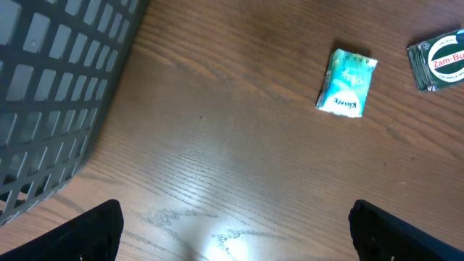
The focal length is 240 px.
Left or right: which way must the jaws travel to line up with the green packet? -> right
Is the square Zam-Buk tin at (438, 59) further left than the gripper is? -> no
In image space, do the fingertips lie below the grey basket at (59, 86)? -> yes
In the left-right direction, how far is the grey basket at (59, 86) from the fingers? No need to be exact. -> left 0.15 m
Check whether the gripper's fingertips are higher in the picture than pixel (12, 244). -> yes
